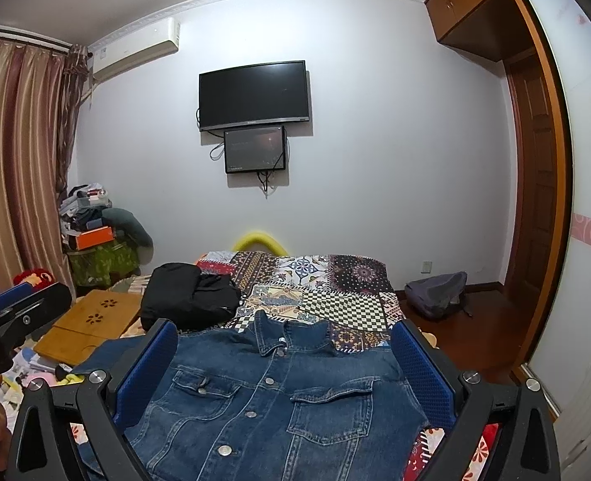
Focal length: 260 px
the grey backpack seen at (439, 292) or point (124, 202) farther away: Point (124, 202)
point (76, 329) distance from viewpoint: 0.61 m
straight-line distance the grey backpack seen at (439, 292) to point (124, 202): 2.34 m
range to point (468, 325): 1.32 m
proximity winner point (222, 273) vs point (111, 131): Point (222, 273)
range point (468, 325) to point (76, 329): 2.05 m
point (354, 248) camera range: 1.70 m
